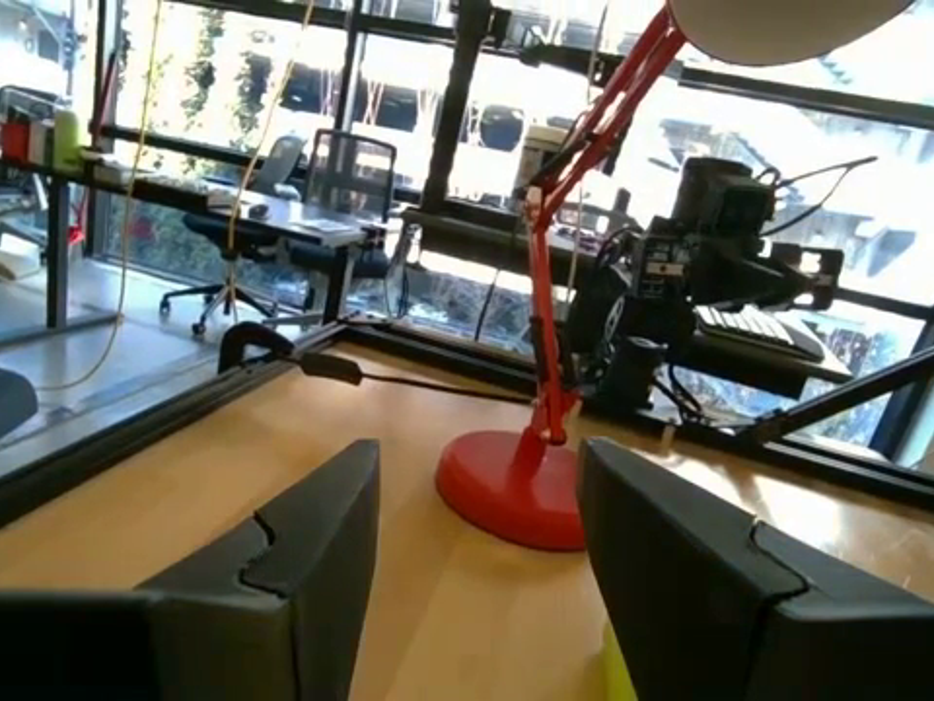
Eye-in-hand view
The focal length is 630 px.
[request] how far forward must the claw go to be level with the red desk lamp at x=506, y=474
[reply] 34.0 centimeters.
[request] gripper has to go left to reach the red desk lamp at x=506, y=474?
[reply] Nope.
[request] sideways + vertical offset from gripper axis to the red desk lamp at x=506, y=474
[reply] 7.1 centimeters right; 20.2 centimeters down.
